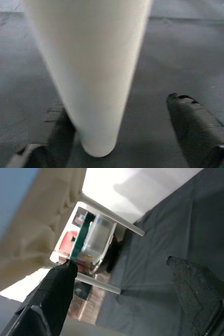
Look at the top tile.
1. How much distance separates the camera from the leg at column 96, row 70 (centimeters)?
5.1 centimeters
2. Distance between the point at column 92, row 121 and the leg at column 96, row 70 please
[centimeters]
2.6 centimeters
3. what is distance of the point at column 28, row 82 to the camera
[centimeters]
15.0 centimeters
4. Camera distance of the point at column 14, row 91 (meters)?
0.141 meters
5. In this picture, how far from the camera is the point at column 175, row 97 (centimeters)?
9.2 centimeters
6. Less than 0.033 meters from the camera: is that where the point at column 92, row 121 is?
no
